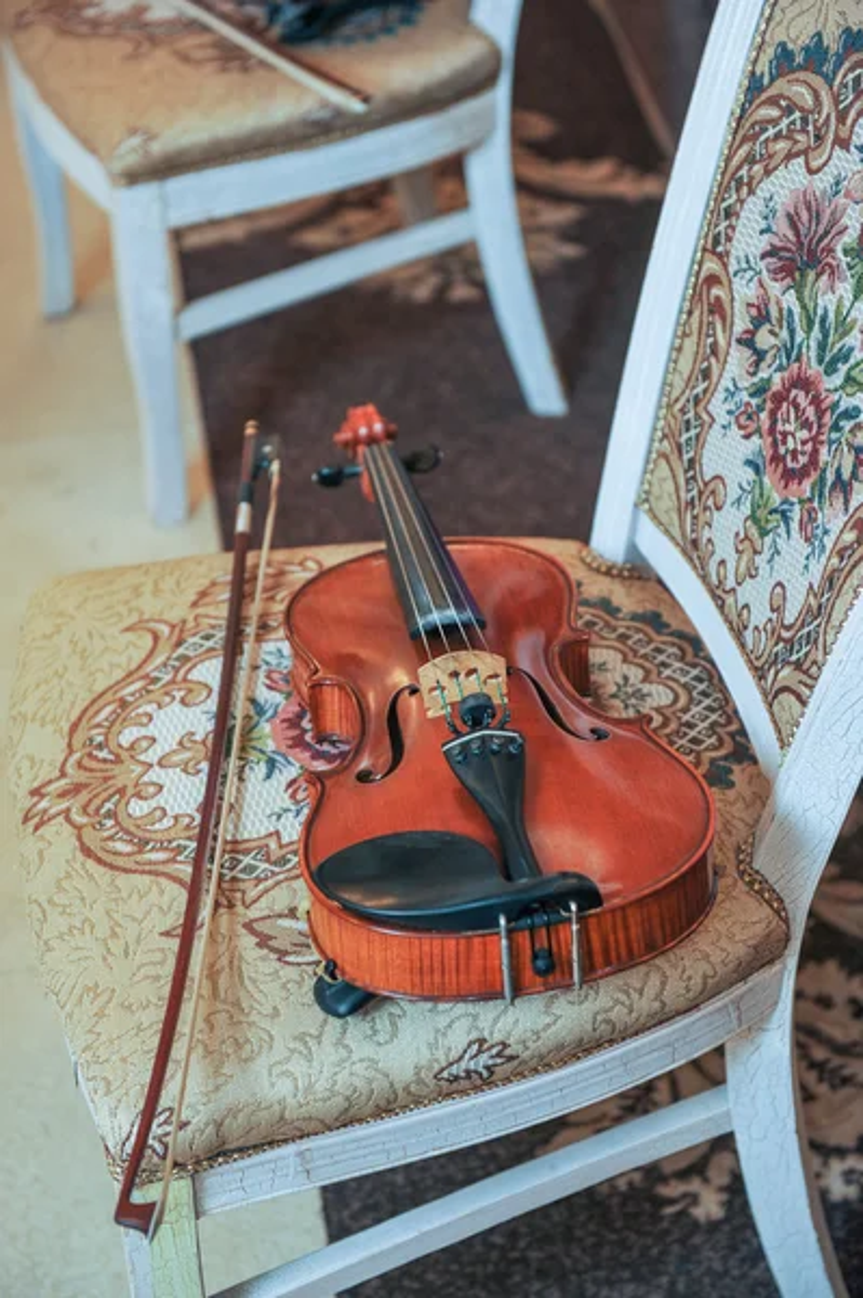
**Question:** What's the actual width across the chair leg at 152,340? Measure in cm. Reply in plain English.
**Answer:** Just about 4.2 cm.

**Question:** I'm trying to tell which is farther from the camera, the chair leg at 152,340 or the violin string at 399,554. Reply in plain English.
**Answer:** The chair leg, by depth.

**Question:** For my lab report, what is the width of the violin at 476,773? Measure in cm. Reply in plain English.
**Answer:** About 18.1 cm.

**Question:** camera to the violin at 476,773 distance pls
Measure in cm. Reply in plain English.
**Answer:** Somewhere near 113.2 cm.

